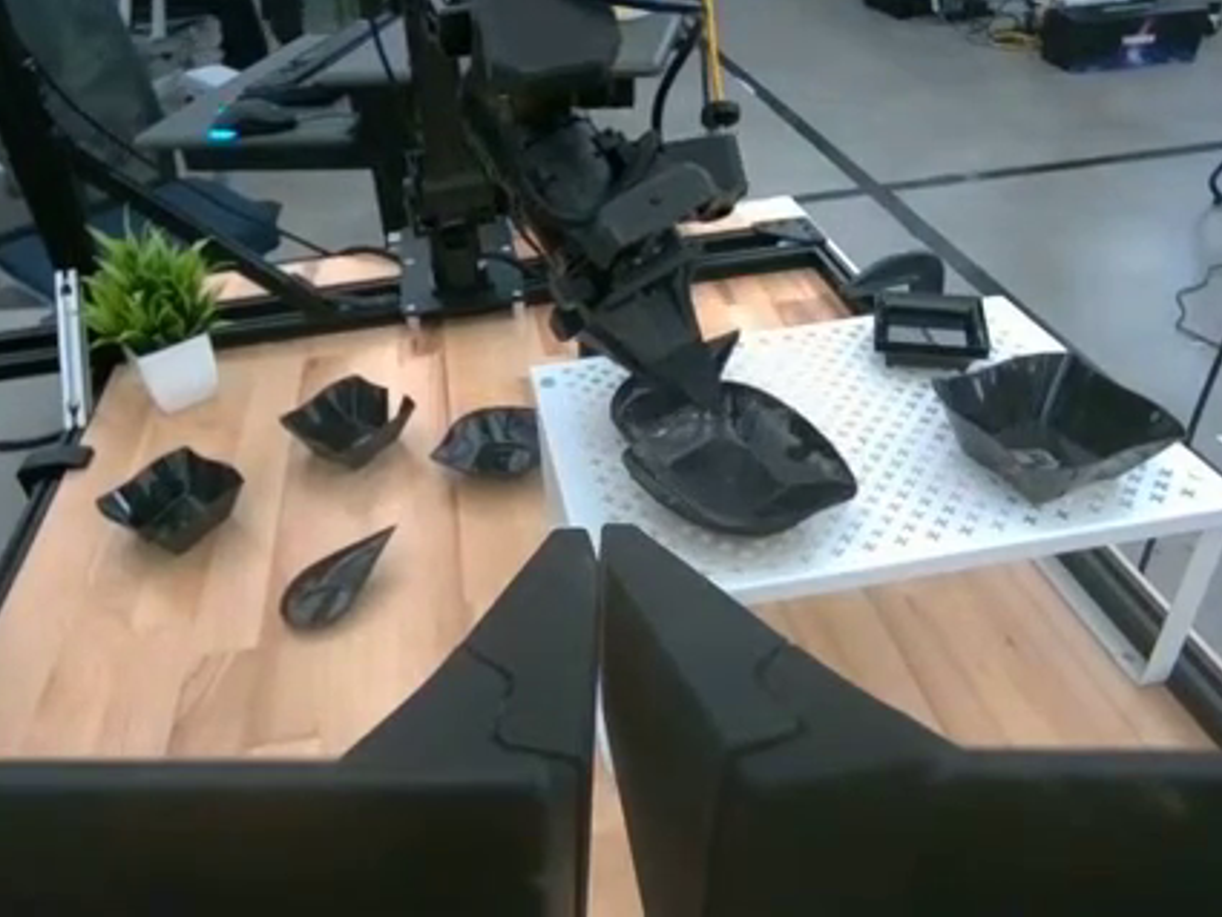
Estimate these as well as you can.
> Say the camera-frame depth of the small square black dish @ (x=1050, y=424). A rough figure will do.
The camera is 19 in from the small square black dish @ (x=1050, y=424).
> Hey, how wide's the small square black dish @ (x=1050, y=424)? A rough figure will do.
Just about 4 in.
